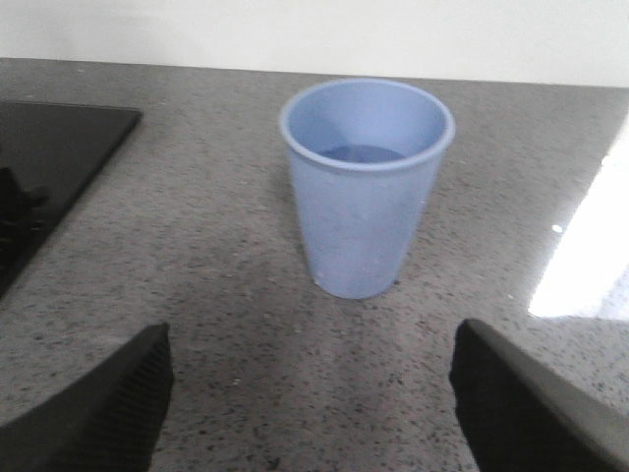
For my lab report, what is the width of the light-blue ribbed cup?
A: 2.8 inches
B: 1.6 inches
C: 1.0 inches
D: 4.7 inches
A

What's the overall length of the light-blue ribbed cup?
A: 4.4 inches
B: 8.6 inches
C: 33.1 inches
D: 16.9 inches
A

